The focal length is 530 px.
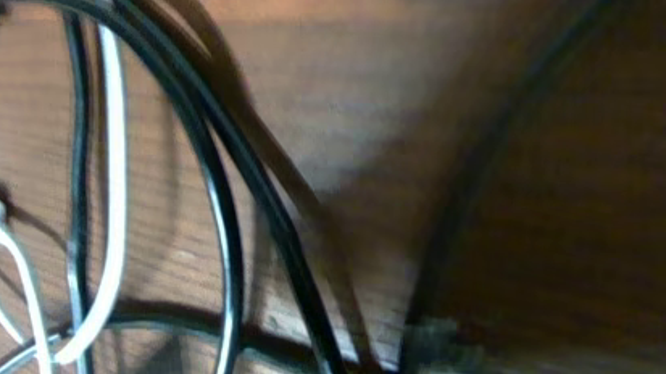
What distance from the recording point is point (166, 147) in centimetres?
11.1

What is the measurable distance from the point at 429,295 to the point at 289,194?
0.031 m

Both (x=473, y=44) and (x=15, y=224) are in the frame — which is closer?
(x=473, y=44)

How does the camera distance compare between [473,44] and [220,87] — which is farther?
[220,87]

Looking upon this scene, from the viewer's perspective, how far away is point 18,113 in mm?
135

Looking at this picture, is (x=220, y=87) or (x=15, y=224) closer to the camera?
(x=220, y=87)

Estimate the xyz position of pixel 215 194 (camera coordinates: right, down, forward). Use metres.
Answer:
(-0.023, 0.001, 0.102)

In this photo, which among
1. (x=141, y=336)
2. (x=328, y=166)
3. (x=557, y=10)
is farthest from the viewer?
(x=141, y=336)

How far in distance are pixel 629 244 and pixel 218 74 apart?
0.244 feet

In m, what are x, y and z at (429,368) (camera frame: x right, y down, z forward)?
(0.015, 0.029, 0.085)

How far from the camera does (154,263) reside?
123 millimetres

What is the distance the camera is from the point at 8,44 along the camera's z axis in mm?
129

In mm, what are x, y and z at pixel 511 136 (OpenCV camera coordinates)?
(26, -7, 78)

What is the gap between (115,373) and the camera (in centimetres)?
14.1

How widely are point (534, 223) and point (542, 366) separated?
2.3cm

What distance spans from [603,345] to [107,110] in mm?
107

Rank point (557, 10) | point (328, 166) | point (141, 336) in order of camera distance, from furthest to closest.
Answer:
point (141, 336), point (328, 166), point (557, 10)

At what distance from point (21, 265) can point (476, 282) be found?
0.434 feet

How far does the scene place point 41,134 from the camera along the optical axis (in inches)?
5.19

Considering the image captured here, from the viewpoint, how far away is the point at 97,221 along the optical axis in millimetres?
129

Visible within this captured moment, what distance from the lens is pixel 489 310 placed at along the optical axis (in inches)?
3.38

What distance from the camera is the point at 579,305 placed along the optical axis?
0.260ft

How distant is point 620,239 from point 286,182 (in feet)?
0.179
